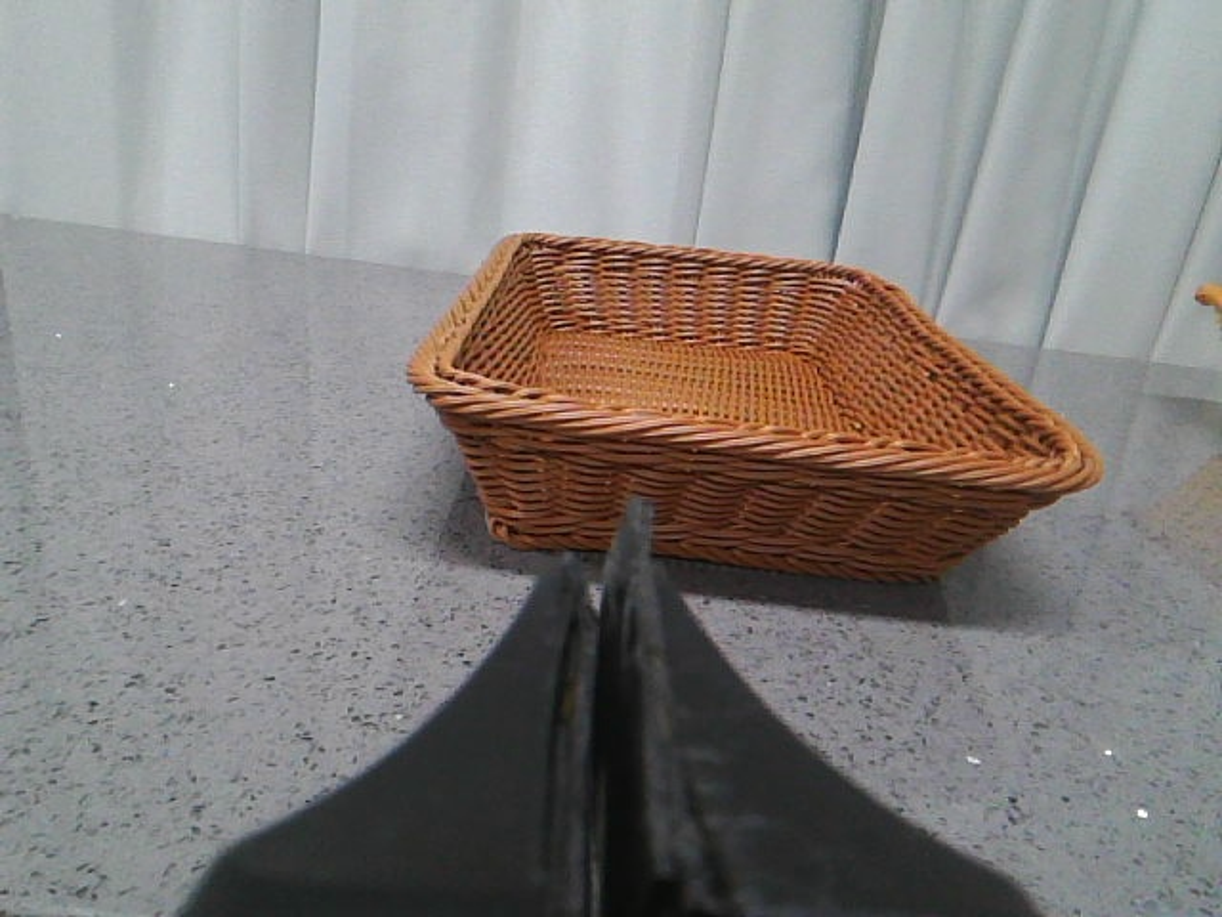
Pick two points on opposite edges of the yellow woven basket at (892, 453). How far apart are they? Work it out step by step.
Actual span ≈ 23.8 cm
Edges: (412, 379), (1087, 441)
Apparent span = √((1087 − 412)² + (441 − 379)²) = 678 px
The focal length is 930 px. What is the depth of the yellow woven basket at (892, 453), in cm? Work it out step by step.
Distance = focal length × actual span ÷ apparent span = 930 × 23.8 ÷ 678 = 32.6 cm
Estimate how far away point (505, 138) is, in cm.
75.0
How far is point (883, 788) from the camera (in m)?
0.250
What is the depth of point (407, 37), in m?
0.718
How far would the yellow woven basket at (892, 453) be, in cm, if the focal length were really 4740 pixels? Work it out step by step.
Distance = focal length × actual span ÷ apparent span = 4740 × 23.8 ÷ 678 = 166.4 cm
